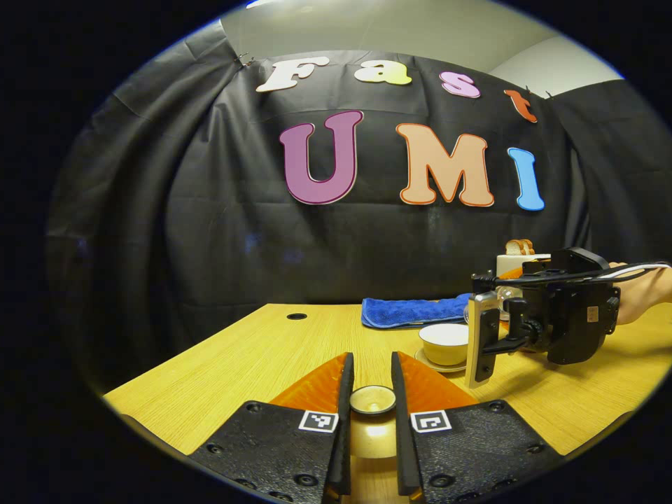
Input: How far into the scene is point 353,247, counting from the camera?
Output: Point 353,247 has a depth from the camera of 67 cm.
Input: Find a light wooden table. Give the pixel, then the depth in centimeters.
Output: 219,364, 28 cm
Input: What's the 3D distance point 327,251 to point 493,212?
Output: The distance separating point 327,251 and point 493,212 is roughly 58 cm.
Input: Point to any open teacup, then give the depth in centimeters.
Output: 445,343, 24 cm
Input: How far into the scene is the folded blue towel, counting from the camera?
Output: The folded blue towel is at a depth of 45 cm.
